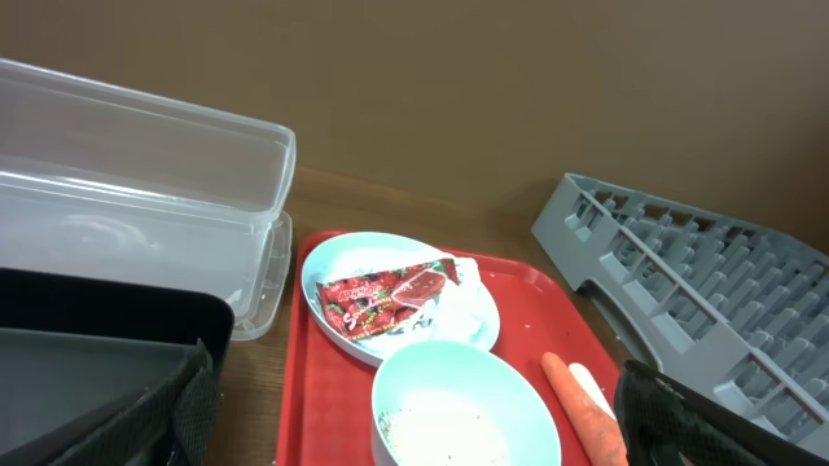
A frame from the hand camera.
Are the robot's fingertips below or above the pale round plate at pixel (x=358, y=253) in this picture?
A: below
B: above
A
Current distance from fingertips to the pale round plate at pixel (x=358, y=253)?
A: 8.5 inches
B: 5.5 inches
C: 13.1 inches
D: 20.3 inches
C
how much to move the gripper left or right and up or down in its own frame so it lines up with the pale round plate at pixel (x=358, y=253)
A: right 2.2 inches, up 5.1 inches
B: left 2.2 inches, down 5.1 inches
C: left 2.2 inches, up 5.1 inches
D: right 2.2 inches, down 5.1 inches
B
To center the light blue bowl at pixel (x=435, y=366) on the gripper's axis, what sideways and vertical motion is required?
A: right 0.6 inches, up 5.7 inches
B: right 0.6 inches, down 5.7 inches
B
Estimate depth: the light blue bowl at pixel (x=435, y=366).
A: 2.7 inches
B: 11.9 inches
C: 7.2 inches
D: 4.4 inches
B
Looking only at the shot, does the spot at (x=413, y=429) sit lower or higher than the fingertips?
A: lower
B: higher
A
